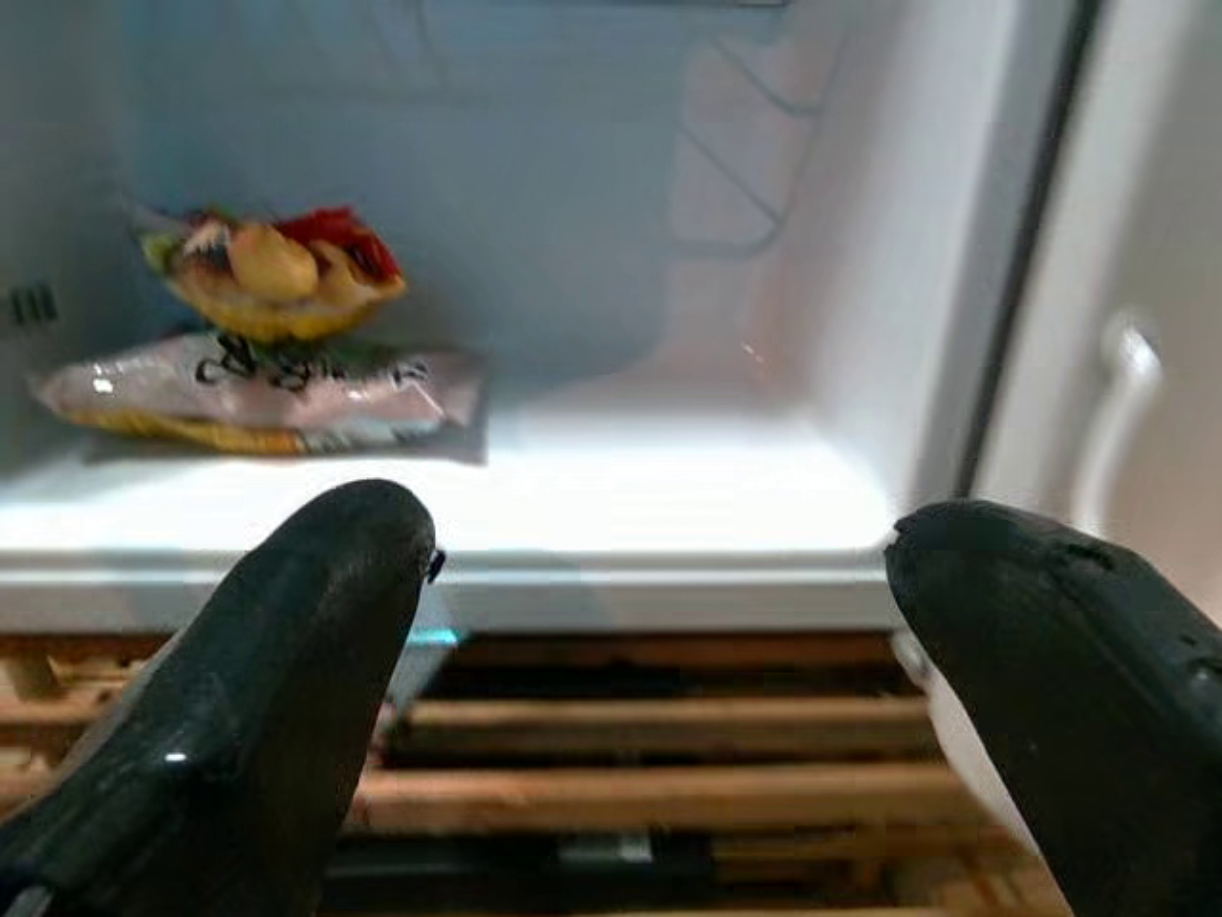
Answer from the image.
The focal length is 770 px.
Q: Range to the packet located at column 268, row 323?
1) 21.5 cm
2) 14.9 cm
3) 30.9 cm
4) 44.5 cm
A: 3)
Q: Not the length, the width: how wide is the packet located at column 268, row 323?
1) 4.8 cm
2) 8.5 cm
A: 1)
